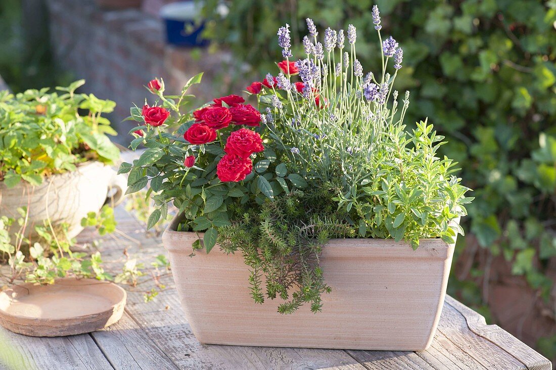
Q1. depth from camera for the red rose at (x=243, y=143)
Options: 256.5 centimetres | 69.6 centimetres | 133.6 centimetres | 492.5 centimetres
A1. 133.6 centimetres

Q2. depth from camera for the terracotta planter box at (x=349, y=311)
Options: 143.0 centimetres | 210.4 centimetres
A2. 143.0 centimetres

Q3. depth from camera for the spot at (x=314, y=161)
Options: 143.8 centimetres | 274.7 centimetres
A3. 143.8 centimetres

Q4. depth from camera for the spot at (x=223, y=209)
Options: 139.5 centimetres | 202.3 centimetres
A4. 139.5 centimetres

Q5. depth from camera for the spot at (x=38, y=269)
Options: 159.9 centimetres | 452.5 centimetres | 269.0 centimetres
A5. 159.9 centimetres

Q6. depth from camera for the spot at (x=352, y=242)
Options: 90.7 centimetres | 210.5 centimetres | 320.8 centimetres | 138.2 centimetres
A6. 138.2 centimetres

